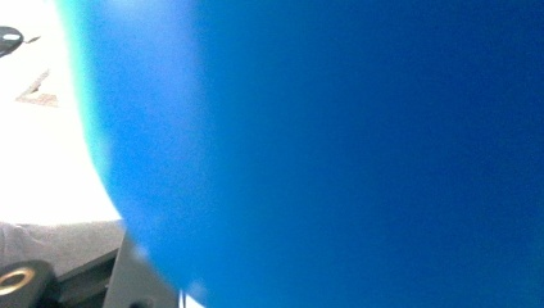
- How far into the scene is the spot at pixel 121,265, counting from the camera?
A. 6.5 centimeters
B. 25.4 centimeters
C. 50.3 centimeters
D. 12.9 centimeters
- A. 6.5 centimeters
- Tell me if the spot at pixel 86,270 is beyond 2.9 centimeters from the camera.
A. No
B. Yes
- B. Yes
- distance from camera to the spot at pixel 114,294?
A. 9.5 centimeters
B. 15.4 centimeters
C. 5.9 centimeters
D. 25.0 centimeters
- C. 5.9 centimeters
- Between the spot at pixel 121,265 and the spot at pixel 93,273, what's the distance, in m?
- 0.010 meters
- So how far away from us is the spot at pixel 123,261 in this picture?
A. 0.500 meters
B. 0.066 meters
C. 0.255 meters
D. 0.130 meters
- B. 0.066 meters
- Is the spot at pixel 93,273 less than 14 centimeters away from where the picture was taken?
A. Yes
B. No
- A. Yes
